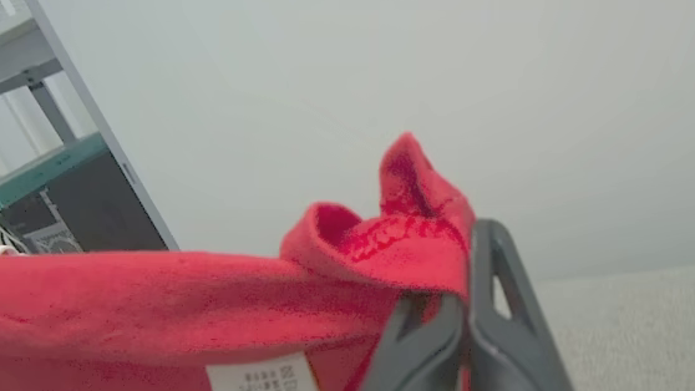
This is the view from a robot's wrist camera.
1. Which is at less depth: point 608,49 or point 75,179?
point 608,49
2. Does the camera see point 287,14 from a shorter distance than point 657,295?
nope
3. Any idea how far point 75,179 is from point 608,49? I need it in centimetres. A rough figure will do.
149 centimeters
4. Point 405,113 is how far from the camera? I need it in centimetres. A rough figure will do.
76 centimeters
